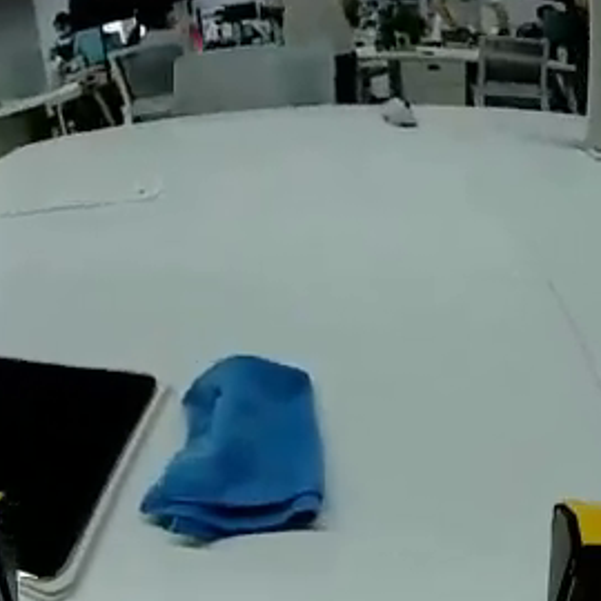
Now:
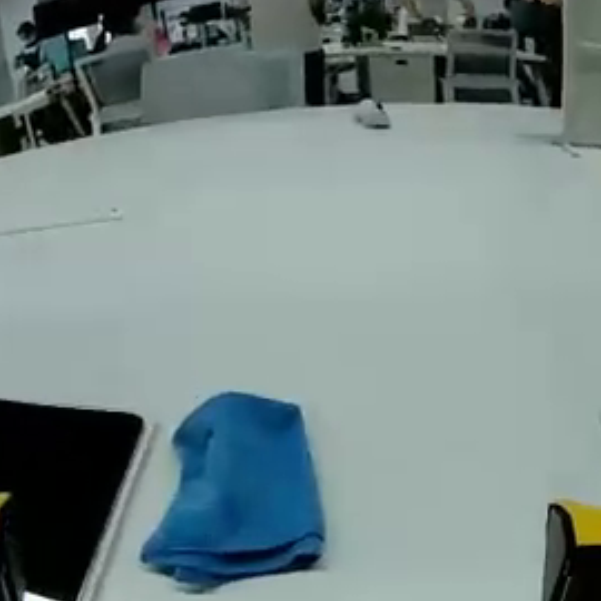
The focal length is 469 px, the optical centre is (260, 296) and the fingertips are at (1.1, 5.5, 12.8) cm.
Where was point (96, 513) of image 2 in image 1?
[101, 466]
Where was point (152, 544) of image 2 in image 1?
[152, 494]
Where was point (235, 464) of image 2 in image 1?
[240, 422]
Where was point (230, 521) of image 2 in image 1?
[232, 475]
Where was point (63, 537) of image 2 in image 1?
[65, 491]
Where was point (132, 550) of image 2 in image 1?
[133, 502]
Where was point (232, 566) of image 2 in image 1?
[231, 520]
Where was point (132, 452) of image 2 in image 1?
[142, 411]
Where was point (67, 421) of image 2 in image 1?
[82, 381]
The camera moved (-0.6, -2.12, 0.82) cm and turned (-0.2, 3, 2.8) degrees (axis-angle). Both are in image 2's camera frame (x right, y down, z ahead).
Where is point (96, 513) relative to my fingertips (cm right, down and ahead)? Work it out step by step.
Same point in image 1: (101, 466)
Lens distortion: too large to triangulate
Estimated depth ≈ 23.1 cm
Right of the camera ≈ -9.2 cm
Down from the camera ≈ 12.1 cm
Offset = (right, down, depth) − fingertips = (-9.2, 12.1, 23.1) − (1.1, 5.5, 12.8) = (-10.3, 6.6, 10.3) cm
If I closed now, would that point be between the fingertips? no
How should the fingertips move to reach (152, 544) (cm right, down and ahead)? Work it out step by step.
Same point in image 1: (152, 494)
Lens distortion: too large to triangulate
Estimated depth ≈ 20.2 cm
Right of the camera ≈ -5.3 cm
Down from the camera ≈ 12.1 cm
Offset = (right, down, depth) − fingertips = (-5.3, 12.1, 20.2) − (1.1, 5.5, 12.8) = (-6.4, 6.6, 7.4) cm
If I closed now, would that point be between the fingertips? no
